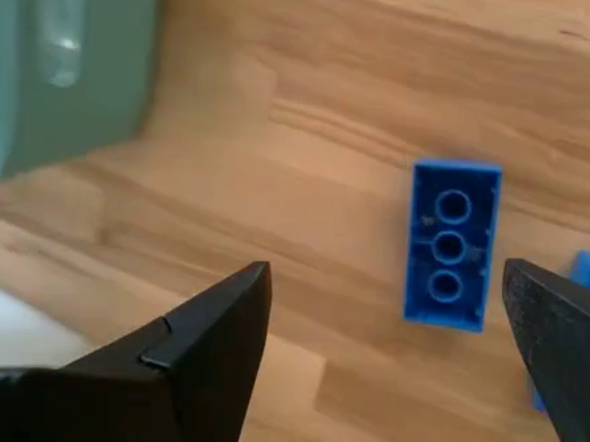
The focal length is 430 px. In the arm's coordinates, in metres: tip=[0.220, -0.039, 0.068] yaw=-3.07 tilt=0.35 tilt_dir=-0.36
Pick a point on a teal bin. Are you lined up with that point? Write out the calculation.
Teal bin: at (36, 36)
Where the gripper would land: (435, 207)
Gap right in the image ≈ -0.118 m
Gap up in the image ≈ 0.065 m
Image right, in the arm's axes = (cos(yaw), sin(yaw)) = (cos(-3.07), sin(-3.07)) = (-0.997, -0.072)
Image up, in the arm's axes = (-sin(yaw), cos(yaw)) = (0.072, -0.997)
Move = gap right × image right + gap up × image up = -0.118 × (-0.997, -0.072) + 0.065 × (0.072, -0.997) = (0.122, -0.056) m
Goal = tip + move = (0.220, -0.039) + (0.122, -0.056) = (0.342, -0.095) m
Distance to move = √(0.122² + (-0.056)²) = 0.134 m
Lined up (within 0.02 m)? 0.134 ≥ 0.02, so no
